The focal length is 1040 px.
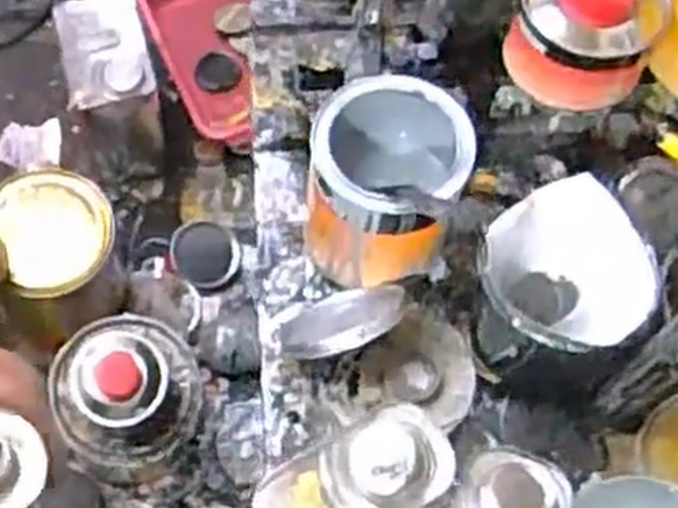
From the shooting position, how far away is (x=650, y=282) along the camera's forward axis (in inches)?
29.80

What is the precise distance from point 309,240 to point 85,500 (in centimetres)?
67.6

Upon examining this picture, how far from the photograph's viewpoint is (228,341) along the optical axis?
4.540 feet

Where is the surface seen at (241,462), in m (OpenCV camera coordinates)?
(-0.129, 0.273, 1.350)

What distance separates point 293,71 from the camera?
919mm

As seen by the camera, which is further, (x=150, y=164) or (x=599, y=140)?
(x=150, y=164)

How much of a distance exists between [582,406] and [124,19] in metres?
0.816

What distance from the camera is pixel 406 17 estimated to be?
3.003 feet

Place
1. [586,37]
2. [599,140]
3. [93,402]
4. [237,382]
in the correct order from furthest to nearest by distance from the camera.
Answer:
[237,382] > [93,402] > [599,140] > [586,37]

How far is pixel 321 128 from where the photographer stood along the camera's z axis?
2.419 feet

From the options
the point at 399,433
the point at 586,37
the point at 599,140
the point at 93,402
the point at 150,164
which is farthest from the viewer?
the point at 150,164

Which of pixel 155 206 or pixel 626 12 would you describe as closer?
pixel 626 12

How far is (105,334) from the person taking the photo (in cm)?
109.1

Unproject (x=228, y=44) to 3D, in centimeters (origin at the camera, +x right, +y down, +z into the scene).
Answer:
(-17.1, -32.0, 157.9)

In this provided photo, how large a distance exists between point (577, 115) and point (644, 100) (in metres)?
0.050

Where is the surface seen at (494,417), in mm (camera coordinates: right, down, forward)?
(112, 120, 778)

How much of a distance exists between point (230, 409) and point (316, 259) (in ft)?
1.924

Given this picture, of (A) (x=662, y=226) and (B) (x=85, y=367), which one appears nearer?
(A) (x=662, y=226)

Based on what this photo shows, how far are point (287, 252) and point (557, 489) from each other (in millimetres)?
346

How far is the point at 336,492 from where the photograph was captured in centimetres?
58.4

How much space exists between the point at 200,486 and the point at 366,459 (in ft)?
2.668

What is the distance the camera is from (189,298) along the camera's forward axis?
144.1 cm

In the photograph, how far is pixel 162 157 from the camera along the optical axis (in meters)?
1.527
